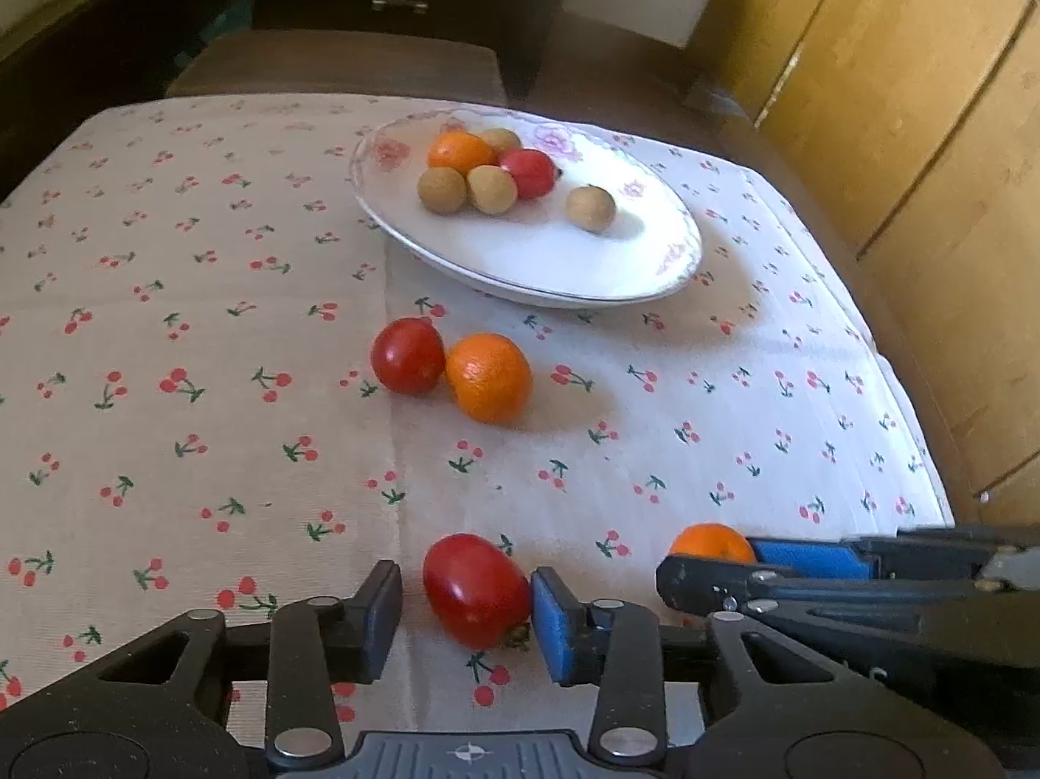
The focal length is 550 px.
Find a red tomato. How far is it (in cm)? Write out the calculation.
Location: (475, 592)
Endpoints: (435, 542), (511, 635)
Size in the image = √((511 − 435)² + (635 − 542)²) = 120 px
True size ≈ 3.4 cm
Distance = focal length × true size / size in the image = 550 × 3.4 / 120 = 15.6 cm
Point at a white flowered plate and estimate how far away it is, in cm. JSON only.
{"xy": [545, 271], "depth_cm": 25.9}
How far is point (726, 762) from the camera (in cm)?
5.4
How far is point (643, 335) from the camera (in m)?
0.256
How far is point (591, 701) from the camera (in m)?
0.163
